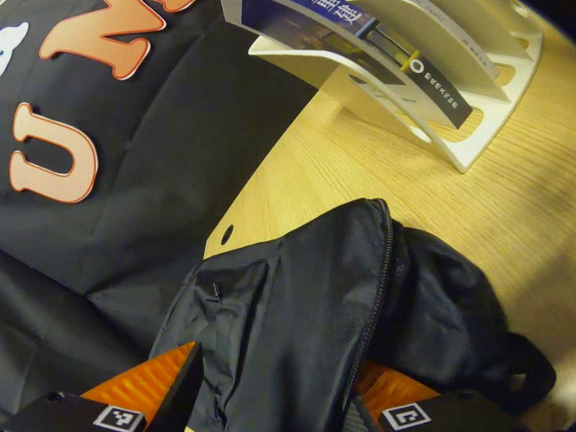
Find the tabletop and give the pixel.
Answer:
(557, 211)

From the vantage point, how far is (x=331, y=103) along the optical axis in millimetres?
481

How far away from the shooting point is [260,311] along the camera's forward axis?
0.264 m

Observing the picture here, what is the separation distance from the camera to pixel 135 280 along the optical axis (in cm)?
79.9

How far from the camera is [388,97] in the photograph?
14.4 centimetres

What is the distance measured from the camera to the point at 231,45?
1.523 feet

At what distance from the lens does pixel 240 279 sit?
0.323 m

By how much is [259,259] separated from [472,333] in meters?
0.270

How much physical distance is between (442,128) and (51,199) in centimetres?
90.8

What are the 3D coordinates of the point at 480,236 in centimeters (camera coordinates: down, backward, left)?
(1.1, -14.7, -13.1)

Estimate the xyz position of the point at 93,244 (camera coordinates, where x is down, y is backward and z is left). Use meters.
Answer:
(0.090, -0.682, 0.612)

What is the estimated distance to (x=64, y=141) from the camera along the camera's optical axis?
0.481 meters

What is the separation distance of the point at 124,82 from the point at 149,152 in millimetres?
213

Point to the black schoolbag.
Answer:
[322, 328]

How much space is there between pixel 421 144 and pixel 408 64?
8.6 centimetres

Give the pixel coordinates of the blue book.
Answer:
[306, 6]

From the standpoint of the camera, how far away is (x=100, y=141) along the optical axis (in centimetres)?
51.5

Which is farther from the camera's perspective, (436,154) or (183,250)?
(183,250)

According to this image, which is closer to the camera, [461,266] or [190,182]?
[461,266]

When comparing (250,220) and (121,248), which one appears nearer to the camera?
(250,220)

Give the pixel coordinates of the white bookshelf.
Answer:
[473, 143]
